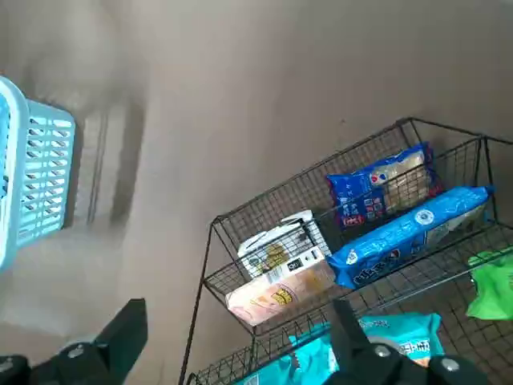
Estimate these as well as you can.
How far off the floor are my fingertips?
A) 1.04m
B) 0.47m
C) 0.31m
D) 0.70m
B) 0.47m
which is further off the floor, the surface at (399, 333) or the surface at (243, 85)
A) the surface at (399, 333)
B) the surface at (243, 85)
A) the surface at (399, 333)
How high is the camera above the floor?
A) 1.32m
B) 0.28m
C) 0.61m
C) 0.61m
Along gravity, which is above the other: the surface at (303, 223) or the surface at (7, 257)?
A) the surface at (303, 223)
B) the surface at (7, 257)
B) the surface at (7, 257)
